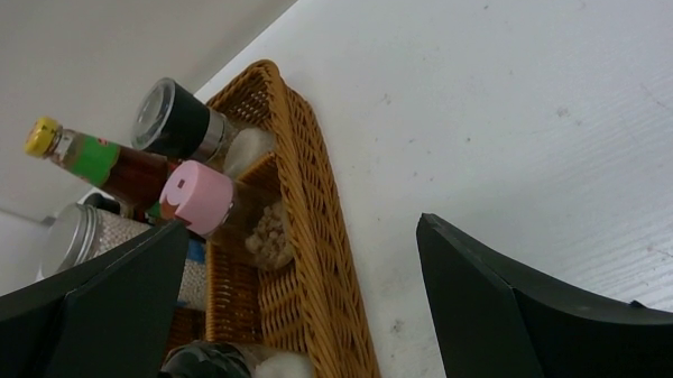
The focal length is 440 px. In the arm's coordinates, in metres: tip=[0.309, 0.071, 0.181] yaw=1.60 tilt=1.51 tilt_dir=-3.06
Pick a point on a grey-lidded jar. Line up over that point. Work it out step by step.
Grey-lidded jar: at (175, 126)
Where the gripper would land: (501, 325)
Gap right in the image ≈ -0.156 m
Gap up in the image ≈ 0.151 m
Image right, in the arm's axes = (cos(yaw), sin(yaw)) = (cos(1.60), sin(1.60)) = (-0.029, 1.000)
Image up, in the arm's axes = (-sin(yaw), cos(yaw)) = (-1.000, -0.029)
Move = gap right × image right + gap up × image up = -0.156 × (-0.029, 1.000) + 0.151 × (-1.000, -0.029) = (-0.146, -0.160) m
New position = tip + move = (0.309, 0.071) + (-0.146, -0.160) = (0.163, -0.089) m
Length of the move = √((-0.146)² + (-0.160)²) = 0.217 m
Lined up before moving (within 0.02 m)? 0.217 ≥ 0.02, so no
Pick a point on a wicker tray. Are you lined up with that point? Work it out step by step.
Wicker tray: at (303, 307)
Where the gripper would land: (501, 325)
Gap right in the image ≈ -0.092 m
Gap up in the image ≈ 0.016 m
Image right, in the arm's axes = (cos(yaw), sin(yaw)) = (cos(1.60), sin(1.60)) = (-0.029, 1.000)
Image up, in the arm's axes = (-sin(yaw), cos(yaw)) = (-1.000, -0.029)
Move = gap right × image right + gap up × image up = -0.092 × (-0.029, 1.000) + 0.016 × (-1.000, -0.029) = (-0.013, -0.092) m
New position = tip + move = (0.309, 0.071) + (-0.013, -0.092) = (0.296, -0.021) m
Length of the move = √((-0.013)² + (-0.092)²) = 0.093 m
Lined up (within 0.02 m)? 0.093 ≥ 0.02, so no
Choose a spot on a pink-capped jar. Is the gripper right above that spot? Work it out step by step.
Pink-capped jar: at (238, 215)
Where the gripper would land: (501, 325)
Gap right in the image ≈ -0.143 m
Gap up in the image ≈ 0.092 m
Image right, in the arm's axes = (cos(yaw), sin(yaw)) = (cos(1.60), sin(1.60)) = (-0.029, 1.000)
Image up, in the arm's axes = (-sin(yaw), cos(yaw)) = (-1.000, -0.029)
Move = gap right × image right + gap up × image up = -0.143 × (-0.029, 1.000) + 0.092 × (-1.000, -0.029) = (-0.088, -0.146) m
New position = tip + move = (0.309, 0.071) + (-0.088, -0.146) = (0.221, -0.075) m
Length of the move = √((-0.088)² + (-0.146)²) = 0.170 m
Lined up (within 0.02 m)? 0.170 ≥ 0.02, so no
